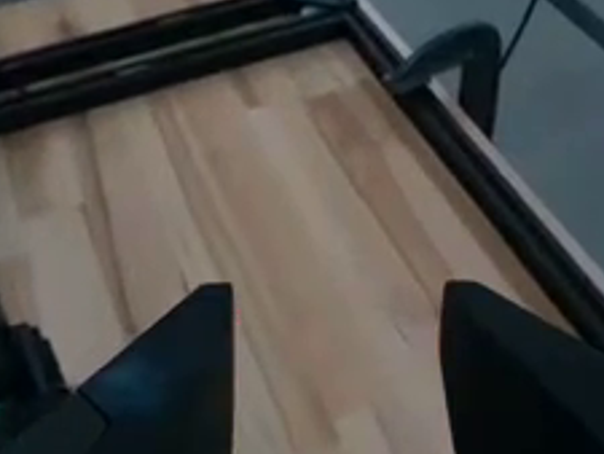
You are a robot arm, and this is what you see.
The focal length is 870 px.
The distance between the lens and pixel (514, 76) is 81.0 inches.
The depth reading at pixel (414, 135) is 25.8 inches.
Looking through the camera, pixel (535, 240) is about 22.3 inches away.
